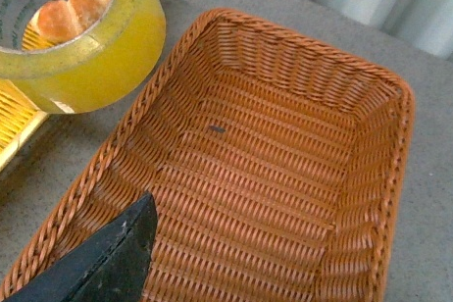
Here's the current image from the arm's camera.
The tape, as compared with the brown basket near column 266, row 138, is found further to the left in the image.
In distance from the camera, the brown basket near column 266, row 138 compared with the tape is farther.
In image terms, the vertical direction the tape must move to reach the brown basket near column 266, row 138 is down.
